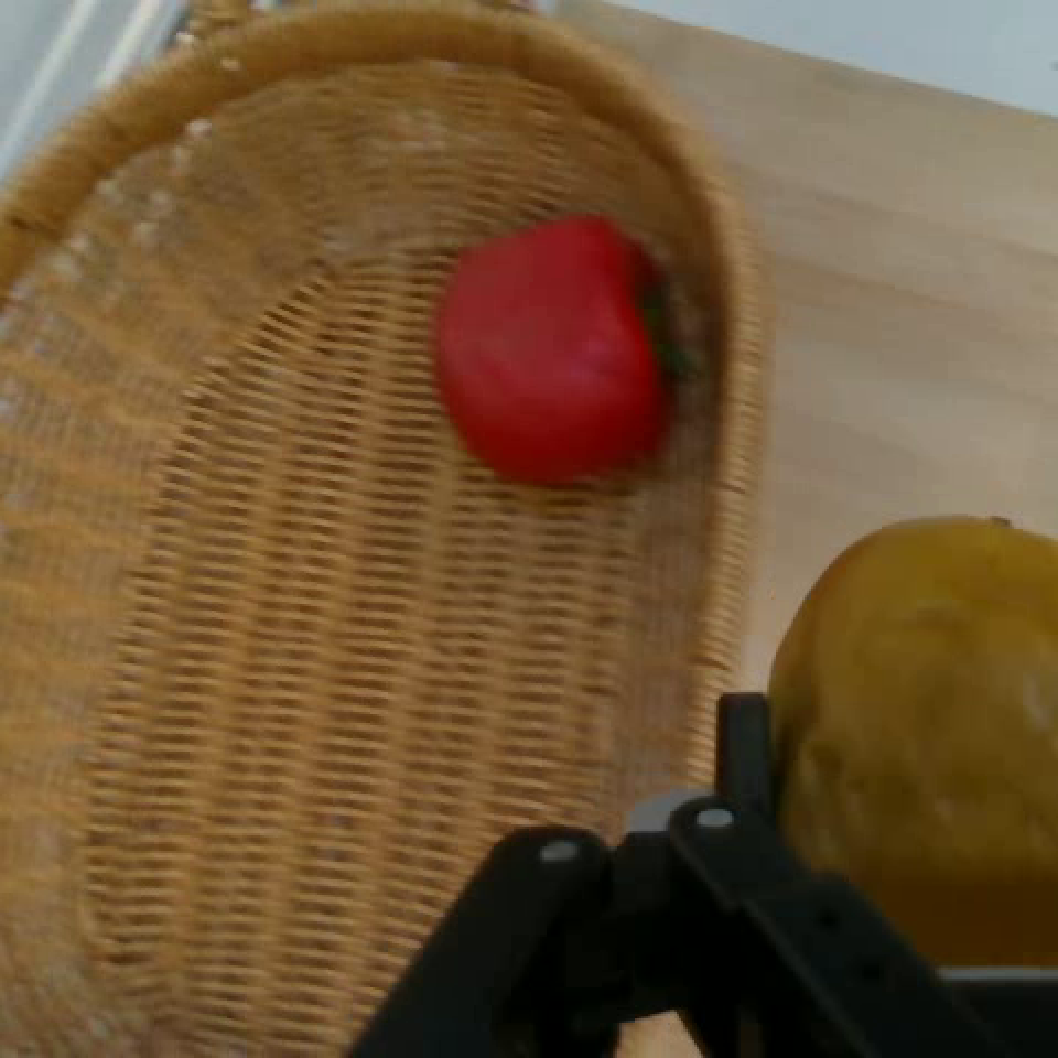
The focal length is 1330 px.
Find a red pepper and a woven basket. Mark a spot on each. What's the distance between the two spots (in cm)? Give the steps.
Red pepper: at (549, 347), depth ~ 35.4 cm
Woven basket: at (265, 726), depth ~ 41.0 cm
Difference in the image plane ~ 14.3 cm
Depth difference = 41.0 - 35.4 = 5.6 cm
Distance = sqrt(difference in the image plane**2 + depth difference**2) = sqrt(14.3**2 + 5.6**2) = 15.4 cm
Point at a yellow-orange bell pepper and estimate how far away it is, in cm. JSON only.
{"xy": [966, 717], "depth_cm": 15.6}
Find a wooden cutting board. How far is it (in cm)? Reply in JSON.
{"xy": [992, 331], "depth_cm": 40.0}
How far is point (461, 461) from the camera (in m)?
0.42
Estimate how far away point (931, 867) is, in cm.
15.4
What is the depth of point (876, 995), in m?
0.10
